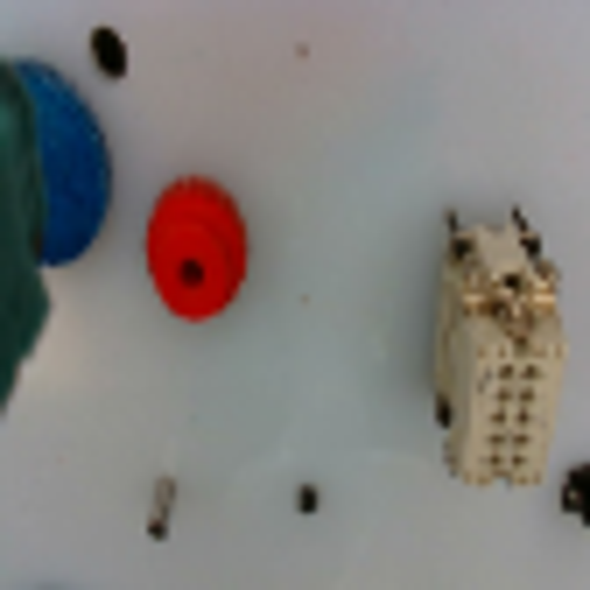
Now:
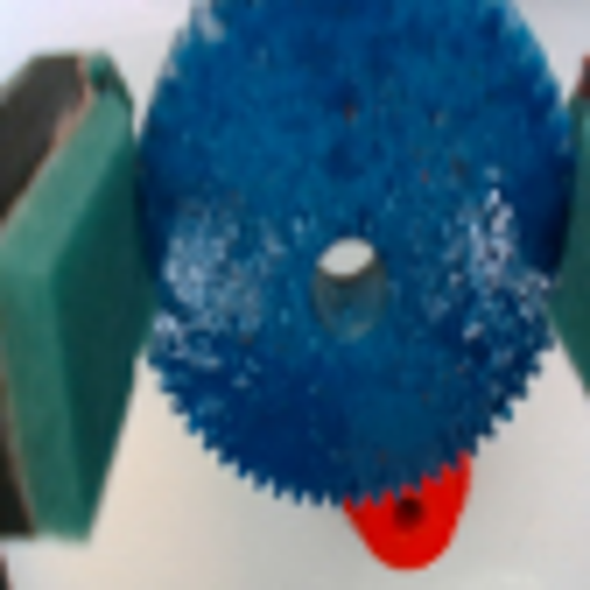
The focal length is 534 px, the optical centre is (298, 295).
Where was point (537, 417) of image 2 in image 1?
out of view
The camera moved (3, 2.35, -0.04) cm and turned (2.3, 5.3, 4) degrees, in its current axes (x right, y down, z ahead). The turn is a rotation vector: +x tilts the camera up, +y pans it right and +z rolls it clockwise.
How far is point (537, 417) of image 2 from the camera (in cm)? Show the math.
In image 1: out of view, so can't triangulate
Depth ≈ 35.2 cm
